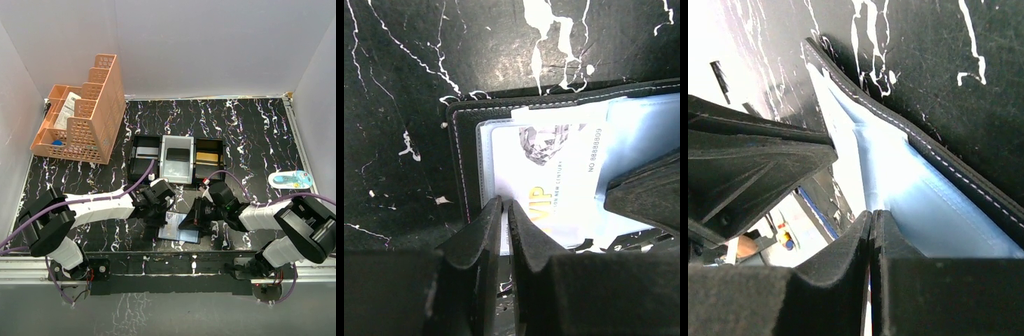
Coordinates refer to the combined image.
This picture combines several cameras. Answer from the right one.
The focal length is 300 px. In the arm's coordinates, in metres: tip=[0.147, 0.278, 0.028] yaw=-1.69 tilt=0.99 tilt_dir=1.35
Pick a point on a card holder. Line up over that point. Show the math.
Card holder: at (949, 212)
Where the gripper would land: (898, 201)
Error right in the picture ~ 0.039 m
Error up in the picture ~ 0.037 m (measured in the arm's xy plane; from this camera angle, the point appears below the landing spot)
Picture right, in the arm's axes = (cos(yaw), sin(yaw)) = (cos(-1.69), sin(-1.69)) = (-0.119, -0.993)
Picture up, in the arm's axes = (-sin(yaw), cos(yaw)) = (0.993, -0.119)
Move = error right * picture right + error up * picture up = 0.039 * (-0.119, -0.993) + 0.037 * (0.993, -0.119) = (0.032, -0.043) m
Goal = tip + move = (0.147, 0.278) + (0.032, -0.043) = (0.179, 0.235) m
Distance to move = sqrt(0.032**2 + (-0.043)**2) = 0.054 m
Lined up to begin with (within 0.02 m)? 0.054 >= 0.02, so no
